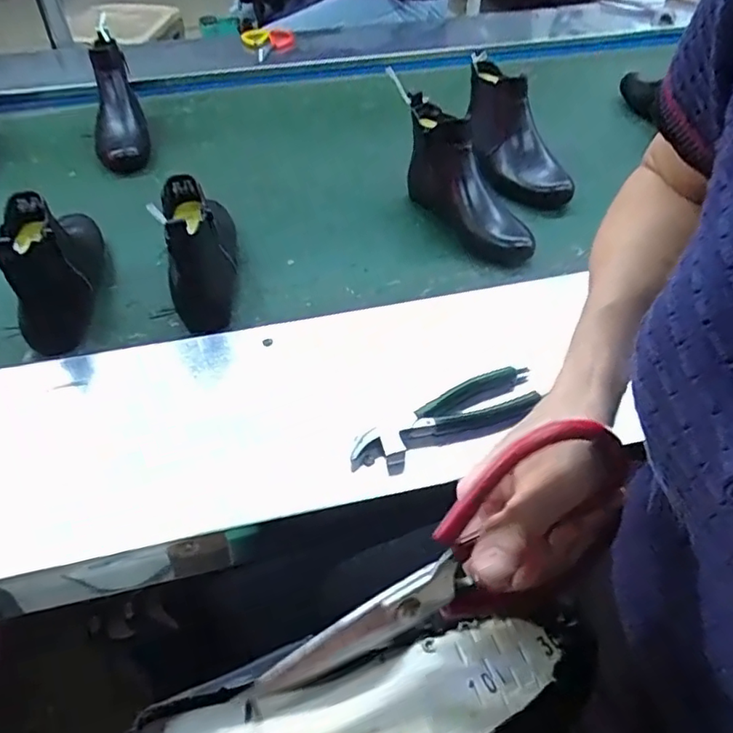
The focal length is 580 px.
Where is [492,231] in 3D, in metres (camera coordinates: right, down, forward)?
(0.155, -0.165, 0.705)

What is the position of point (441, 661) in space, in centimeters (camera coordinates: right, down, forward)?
(3.6, 14.0, 27.4)

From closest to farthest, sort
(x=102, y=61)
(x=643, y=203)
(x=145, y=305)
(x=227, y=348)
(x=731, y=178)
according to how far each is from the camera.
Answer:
(x=731, y=178) < (x=643, y=203) < (x=227, y=348) < (x=145, y=305) < (x=102, y=61)

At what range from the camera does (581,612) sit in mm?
375

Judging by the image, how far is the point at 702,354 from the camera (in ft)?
0.66

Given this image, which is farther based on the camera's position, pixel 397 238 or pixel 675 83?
pixel 397 238

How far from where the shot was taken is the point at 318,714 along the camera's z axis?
0.26 metres

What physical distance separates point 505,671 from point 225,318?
51.5 cm

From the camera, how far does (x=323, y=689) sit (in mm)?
269

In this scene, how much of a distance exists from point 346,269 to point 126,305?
267mm

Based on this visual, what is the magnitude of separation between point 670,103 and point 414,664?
1.027 feet

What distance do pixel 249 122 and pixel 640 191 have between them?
827 millimetres

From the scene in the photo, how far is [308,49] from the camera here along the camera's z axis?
124.9 centimetres

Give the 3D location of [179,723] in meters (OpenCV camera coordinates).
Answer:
(-0.085, 0.162, 0.261)

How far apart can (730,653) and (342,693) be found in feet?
0.54

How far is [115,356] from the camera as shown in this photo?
23.34 inches

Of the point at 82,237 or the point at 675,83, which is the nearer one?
the point at 675,83

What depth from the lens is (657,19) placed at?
1.33m

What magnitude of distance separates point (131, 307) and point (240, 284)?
12.9cm

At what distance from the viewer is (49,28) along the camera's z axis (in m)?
1.59

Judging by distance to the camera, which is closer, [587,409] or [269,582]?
[587,409]

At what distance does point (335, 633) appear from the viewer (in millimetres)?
255

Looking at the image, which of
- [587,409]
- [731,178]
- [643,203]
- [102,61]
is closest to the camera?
[731,178]
